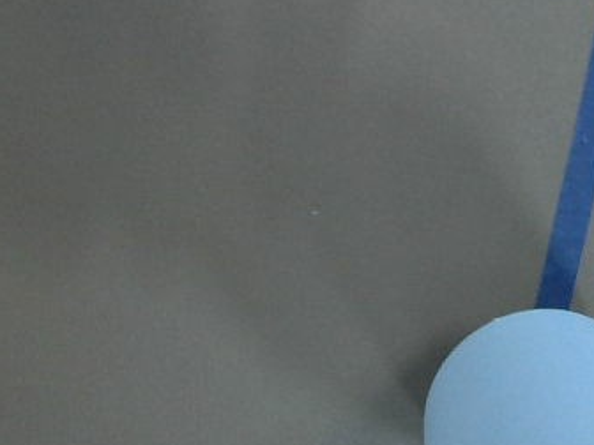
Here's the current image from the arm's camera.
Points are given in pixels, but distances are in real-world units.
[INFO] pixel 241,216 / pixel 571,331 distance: 8 centimetres.
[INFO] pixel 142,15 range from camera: 20 centimetres.
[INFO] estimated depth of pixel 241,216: 21 centimetres.
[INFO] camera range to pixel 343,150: 21 centimetres.
